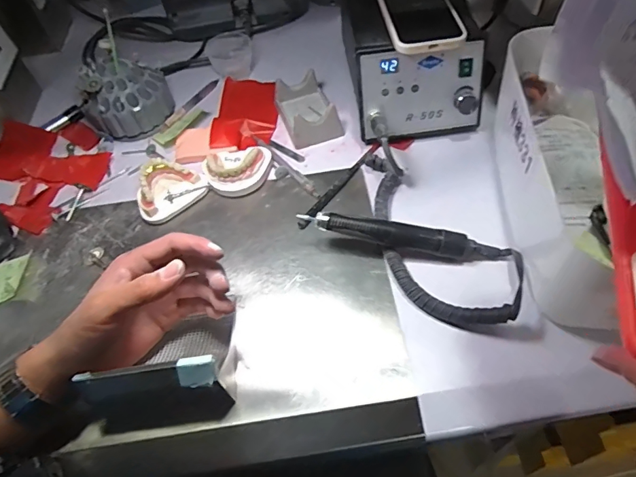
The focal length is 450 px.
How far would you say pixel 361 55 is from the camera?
47.8 centimetres

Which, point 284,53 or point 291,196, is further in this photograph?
point 284,53

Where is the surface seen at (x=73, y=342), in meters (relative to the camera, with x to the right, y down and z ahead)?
(-0.172, 0.073, 0.328)

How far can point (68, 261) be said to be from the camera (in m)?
0.500

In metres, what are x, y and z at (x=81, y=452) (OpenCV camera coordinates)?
(-0.198, 0.179, 0.394)

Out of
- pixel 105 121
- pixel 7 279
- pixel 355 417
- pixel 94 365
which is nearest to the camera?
pixel 94 365

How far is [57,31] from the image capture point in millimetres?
735

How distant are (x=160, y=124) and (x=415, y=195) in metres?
0.344

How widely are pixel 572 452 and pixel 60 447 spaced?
52.5cm

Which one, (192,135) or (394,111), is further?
(192,135)

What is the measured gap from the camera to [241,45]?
642 mm

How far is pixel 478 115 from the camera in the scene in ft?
1.728

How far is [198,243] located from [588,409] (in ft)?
1.099

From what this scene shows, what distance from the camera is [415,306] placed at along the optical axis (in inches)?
16.49

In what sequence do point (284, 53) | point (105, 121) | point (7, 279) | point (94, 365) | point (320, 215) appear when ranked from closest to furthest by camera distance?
point (94, 365) < point (320, 215) < point (7, 279) < point (105, 121) < point (284, 53)

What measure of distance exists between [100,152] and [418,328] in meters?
0.453

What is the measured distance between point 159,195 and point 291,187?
0.149 m

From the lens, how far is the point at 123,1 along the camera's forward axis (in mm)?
788

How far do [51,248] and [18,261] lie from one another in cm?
3.7

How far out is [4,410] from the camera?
0.345 meters

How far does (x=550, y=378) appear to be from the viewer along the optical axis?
1.223 feet

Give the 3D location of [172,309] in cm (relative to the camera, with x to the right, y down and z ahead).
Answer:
(-12.3, 6.0, 39.1)

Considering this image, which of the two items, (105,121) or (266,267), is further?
(105,121)
